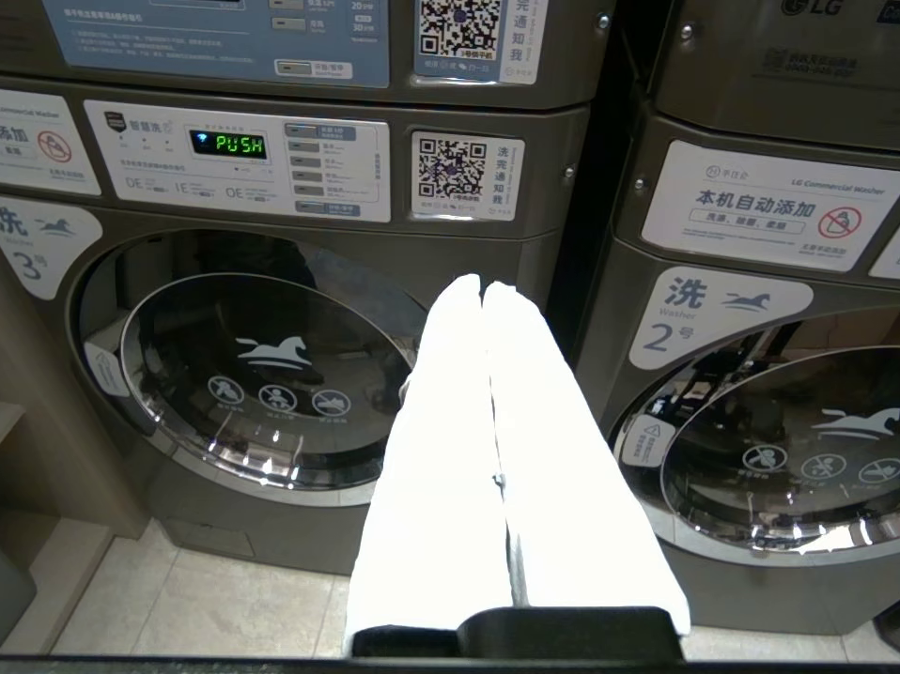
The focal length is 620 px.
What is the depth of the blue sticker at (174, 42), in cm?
52.7
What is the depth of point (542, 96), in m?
0.508
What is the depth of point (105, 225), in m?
0.654
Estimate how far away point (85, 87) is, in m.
0.541
